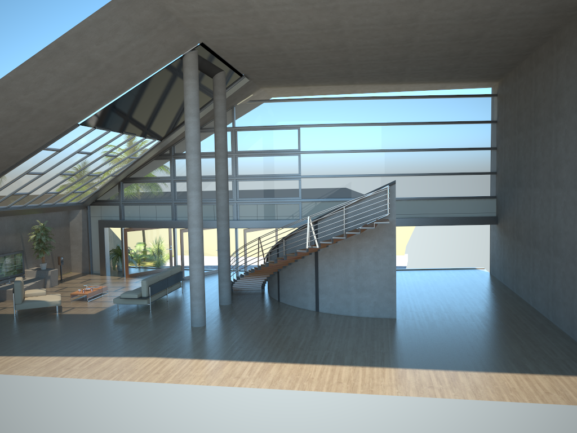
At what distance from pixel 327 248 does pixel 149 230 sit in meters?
9.65

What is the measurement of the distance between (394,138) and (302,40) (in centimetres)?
713

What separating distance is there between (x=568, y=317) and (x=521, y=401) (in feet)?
14.4

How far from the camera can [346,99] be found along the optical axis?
1819cm

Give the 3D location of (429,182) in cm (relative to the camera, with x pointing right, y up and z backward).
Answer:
(519, 124, -1845)

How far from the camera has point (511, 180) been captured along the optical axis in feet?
53.4

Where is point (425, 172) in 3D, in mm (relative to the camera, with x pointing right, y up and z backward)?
(5030, 1628, -18396)

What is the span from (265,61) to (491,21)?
6123 mm

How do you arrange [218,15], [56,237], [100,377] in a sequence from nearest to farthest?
[100,377]
[218,15]
[56,237]

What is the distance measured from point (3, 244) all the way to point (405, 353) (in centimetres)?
1443

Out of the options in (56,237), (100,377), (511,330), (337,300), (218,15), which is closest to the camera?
(100,377)

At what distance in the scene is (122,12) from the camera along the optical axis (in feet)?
30.6

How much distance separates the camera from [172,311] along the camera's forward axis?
14384 mm

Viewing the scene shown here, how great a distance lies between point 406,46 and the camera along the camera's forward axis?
13.1 metres

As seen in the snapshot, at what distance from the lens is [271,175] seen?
18.6 m

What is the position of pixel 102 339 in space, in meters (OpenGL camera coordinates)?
(-4.41, -2.91, -11.88)

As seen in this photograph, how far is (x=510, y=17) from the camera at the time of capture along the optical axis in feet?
35.8

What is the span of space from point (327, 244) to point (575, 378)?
19.9 ft

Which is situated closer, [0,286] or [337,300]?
[337,300]

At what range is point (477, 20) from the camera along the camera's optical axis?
36.1ft

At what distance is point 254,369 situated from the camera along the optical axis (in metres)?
9.76

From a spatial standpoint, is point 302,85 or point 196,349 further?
point 302,85

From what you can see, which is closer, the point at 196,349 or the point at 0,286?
the point at 196,349
